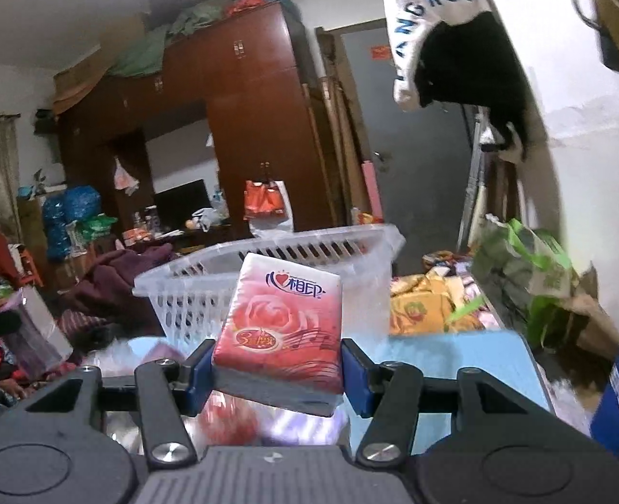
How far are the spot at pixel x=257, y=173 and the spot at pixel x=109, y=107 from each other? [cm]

Close to 170.8 centimetres.

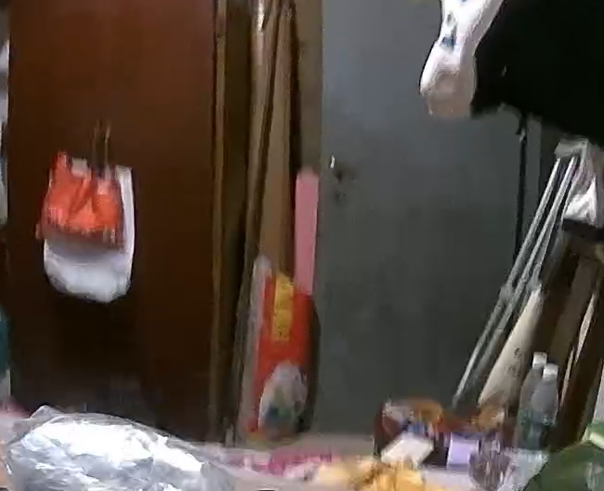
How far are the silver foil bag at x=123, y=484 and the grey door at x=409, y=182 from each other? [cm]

Close to 252.8 centimetres.

